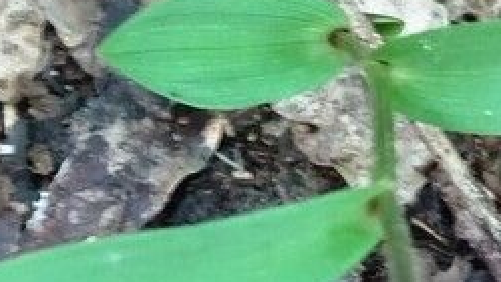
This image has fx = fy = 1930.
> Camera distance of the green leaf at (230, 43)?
From where the picture was taken, the green leaf at (230, 43) is about 32.6 centimeters away.
